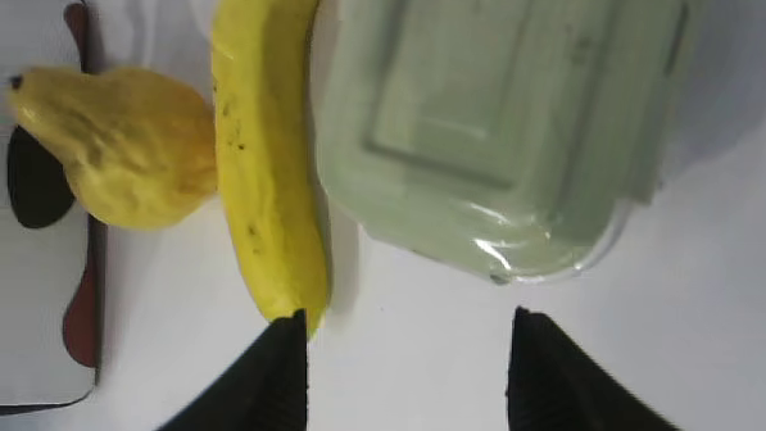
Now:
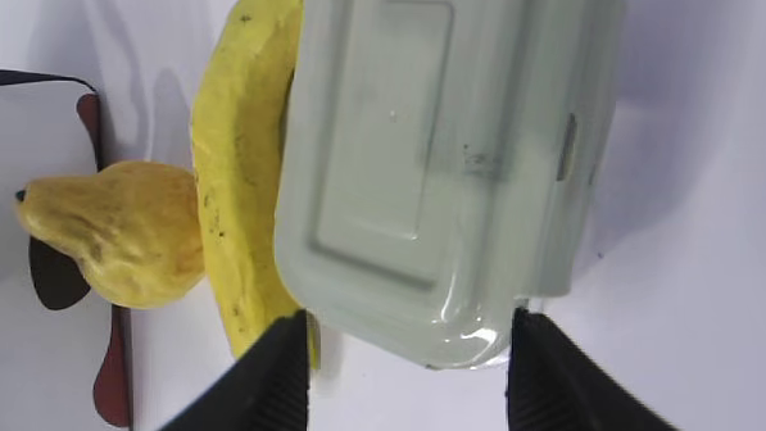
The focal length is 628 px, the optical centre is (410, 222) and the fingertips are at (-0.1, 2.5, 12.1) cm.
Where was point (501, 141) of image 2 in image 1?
[609, 27]
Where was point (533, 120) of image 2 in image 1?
[646, 6]
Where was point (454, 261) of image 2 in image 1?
[543, 157]
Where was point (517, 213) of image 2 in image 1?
[619, 106]
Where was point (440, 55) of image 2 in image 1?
out of view
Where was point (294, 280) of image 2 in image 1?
[338, 183]
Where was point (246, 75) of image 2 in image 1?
out of view
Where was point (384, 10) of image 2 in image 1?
out of view
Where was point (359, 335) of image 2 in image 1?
[404, 244]
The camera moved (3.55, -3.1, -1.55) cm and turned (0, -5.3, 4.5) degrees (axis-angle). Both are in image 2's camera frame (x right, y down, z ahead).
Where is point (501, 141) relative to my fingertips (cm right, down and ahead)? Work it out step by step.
In image 1: (609, 27)
Lens distortion: small
Corrected for the turn = (609, 27) rotated by (0, 5.3, -4.5) degrees = (658, 3)
Shift in x = 658 - 501 = 157 px
Pixels from centre = 658 - 410 = 248 px
Depth = (focal length * move right - pixels from centre * move ahead) / shift = (628 * 3.55 - 248 * (-1.55)) / 157 = (2229.4 - (-384.4)) / 157 = 2613.8 / 157 = 16.6 cm
Right of the camera = (x - centre x) * depth / focal length = (501 - 410) * 16.6 / 628 = 2.4 cm
Down from the camera = (y - centre y) * depth / focal length = (141 - 222) * 16.6 / 628 = -2.1 cm
From the fingertips = (right, down, depth) - fingertips = (2.4, -2.1, 16.6) - (-0.1, 2.5, 12.1) = (2.5, -4.6, 4.5) cm
Would closing now pinch that exact spot? no
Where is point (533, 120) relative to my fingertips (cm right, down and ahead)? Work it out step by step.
In image 1: (646, 6)
Lens distortion: small
Corrected for the turn = (646, 6) rotated by (0, 5.3, -4.5) degrees = (696, -23)
Shift in x = 696 - 533 = 163 px
Pixels from centre = 696 - 410 = 286 px
Depth = (focal length * move right - pixels from centre * move ahead) / shift = (628 * 3.55 - 286 * (-1.55)) / 163 = (2229.4 - (-443.3)) / 163 = 2672.7 / 163 = 16.4 cm
Right of the camera = (x - centre x) * depth / focal length = (533 - 410) * 16.4 / 628 = 3.2 cm
Down from the camera = (y - centre y) * depth / focal length = (120 - 222) * 16.4 / 628 = -2.7 cm
From the fingertips = (right, down, depth) - fingertips = (3.2, -2.7, 16.4) - (-0.1, 2.5, 12.1) = (3.3, -5.2, 4.3) cm
Would closing now pinch that exact spot? no
